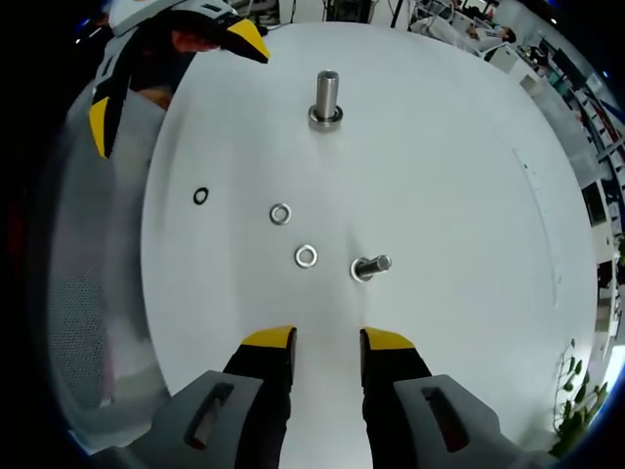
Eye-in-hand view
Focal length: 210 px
Prompt: Tell me the distance from the viewpoint to the dark washer at <200, 195>. In inches, please.
Response: It's about 7.1 inches away.

Prompt: How far is the dark washer at <200, 195> from the surface at <345, 342>? In inches, please.
Response: 7.5 inches or so.

Prompt: Tell me the distance between the camera and the small bolt at <370, 266>. In inches, please.
Response: Around 5.4 inches.

Prompt: Taking 3.5 inches as the threshold, is the surface at <421, 122> beyond it from the camera? Write 1 for yes and 0 for no.
Response: 1

Prompt: Need depth of the surface at <320, 343> from the camera. In inches, please.
Response: Depth: 6.1 inches.

